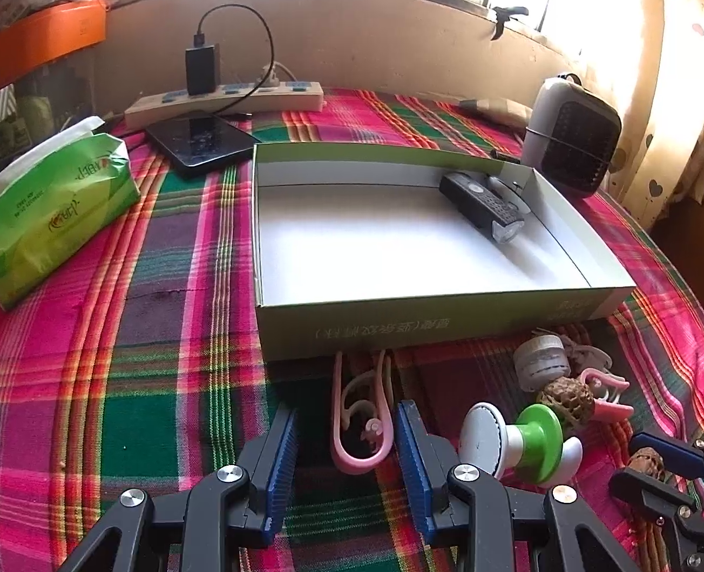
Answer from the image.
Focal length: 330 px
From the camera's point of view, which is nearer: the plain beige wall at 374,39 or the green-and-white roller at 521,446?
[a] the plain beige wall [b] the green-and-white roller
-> [b] the green-and-white roller
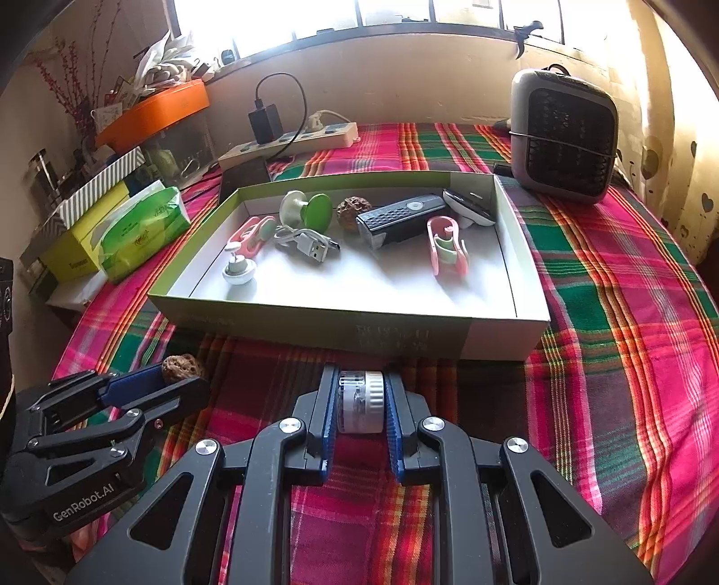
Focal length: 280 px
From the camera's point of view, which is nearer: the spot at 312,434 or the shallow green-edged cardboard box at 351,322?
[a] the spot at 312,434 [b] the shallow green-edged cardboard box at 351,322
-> [a] the spot at 312,434
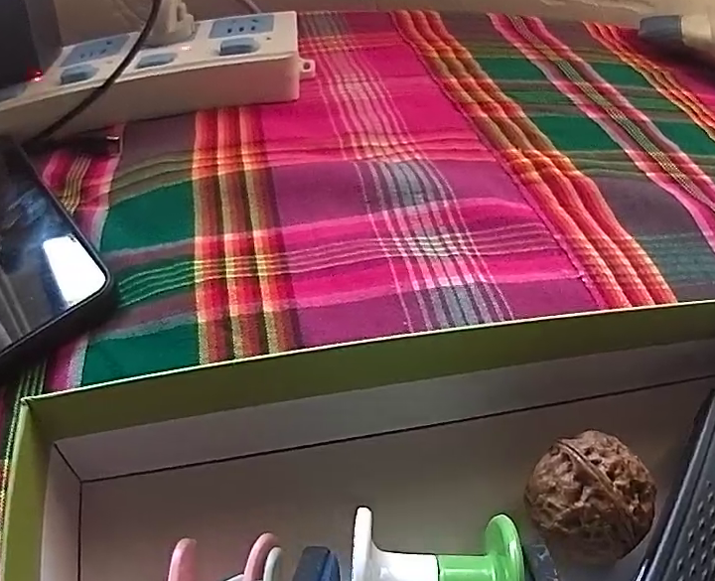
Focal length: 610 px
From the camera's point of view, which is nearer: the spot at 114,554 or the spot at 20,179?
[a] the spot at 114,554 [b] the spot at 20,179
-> [a] the spot at 114,554
